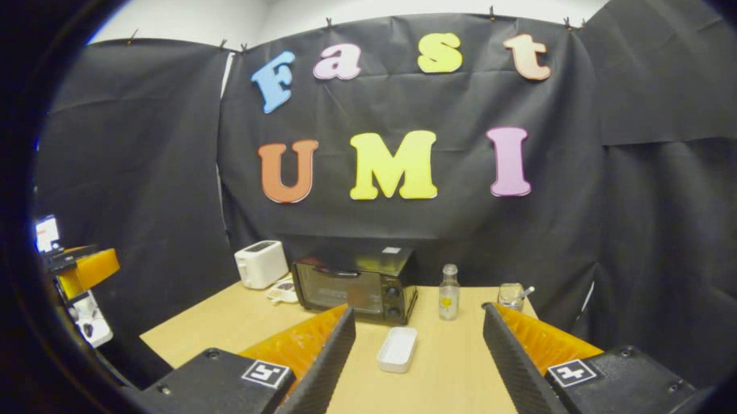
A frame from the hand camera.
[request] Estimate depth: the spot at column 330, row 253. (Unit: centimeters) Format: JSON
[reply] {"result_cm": 82.2}
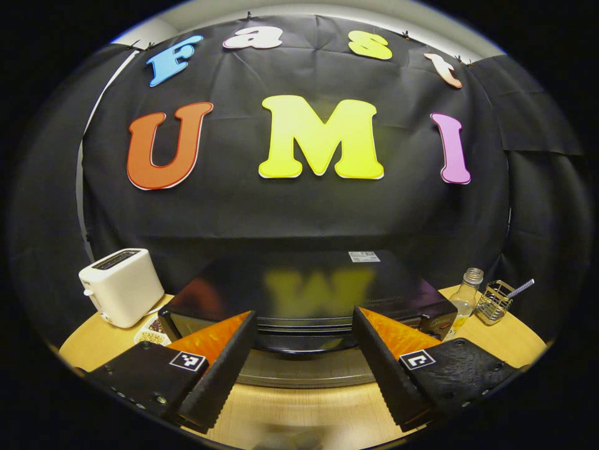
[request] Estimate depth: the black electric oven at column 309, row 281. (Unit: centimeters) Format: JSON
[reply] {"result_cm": 22.2}
